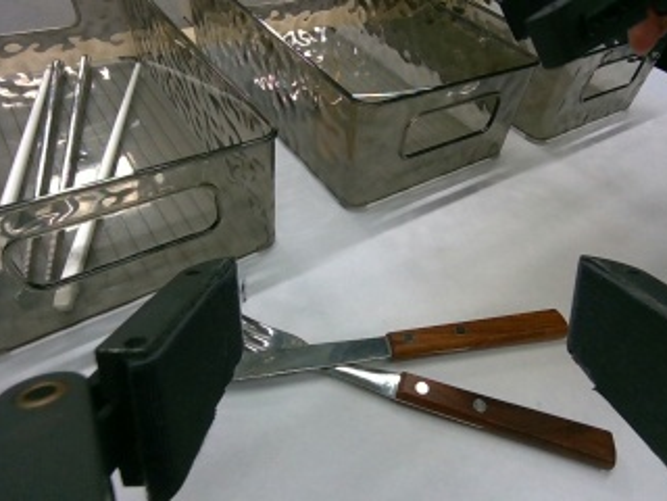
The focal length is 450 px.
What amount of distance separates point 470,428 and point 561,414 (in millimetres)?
47

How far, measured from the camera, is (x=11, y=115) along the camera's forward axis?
0.332 meters

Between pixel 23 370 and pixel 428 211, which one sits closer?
pixel 23 370

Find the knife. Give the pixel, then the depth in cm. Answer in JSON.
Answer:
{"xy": [470, 335], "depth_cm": 22.0}

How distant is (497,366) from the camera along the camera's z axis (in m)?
0.220

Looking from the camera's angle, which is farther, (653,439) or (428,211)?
(428,211)

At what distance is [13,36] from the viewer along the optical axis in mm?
353

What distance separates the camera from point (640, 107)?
1.404ft

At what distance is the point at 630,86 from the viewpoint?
38.9 cm

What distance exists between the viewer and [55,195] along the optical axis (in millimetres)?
172

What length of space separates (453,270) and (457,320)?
1.43 inches

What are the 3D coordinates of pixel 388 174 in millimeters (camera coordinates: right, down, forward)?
(36, -48, 284)

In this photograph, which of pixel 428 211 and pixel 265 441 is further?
pixel 428 211

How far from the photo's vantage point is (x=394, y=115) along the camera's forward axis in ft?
0.819

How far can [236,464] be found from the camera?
18.3 cm

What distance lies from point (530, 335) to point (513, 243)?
77 mm

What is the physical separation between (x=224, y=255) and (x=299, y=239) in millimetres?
47

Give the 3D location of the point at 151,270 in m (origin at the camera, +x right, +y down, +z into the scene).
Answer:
(-0.087, 0.010, 0.224)
